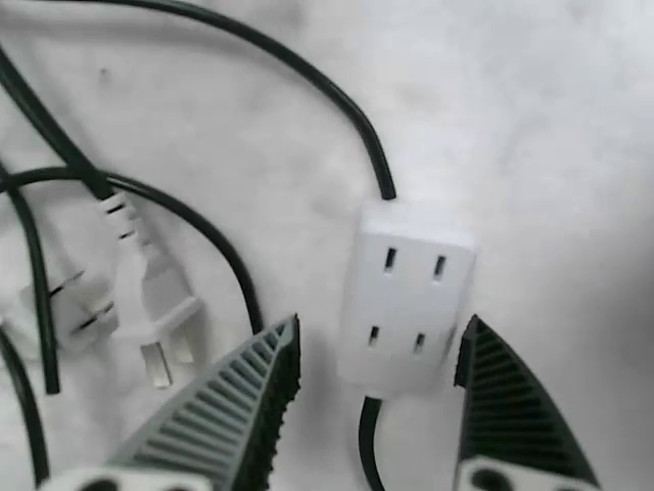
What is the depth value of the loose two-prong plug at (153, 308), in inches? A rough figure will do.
~5 in

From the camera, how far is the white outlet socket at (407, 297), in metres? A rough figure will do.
~0.13 m

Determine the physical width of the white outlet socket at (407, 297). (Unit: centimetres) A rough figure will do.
~3 cm

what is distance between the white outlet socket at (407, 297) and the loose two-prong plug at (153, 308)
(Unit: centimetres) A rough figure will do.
~7 cm

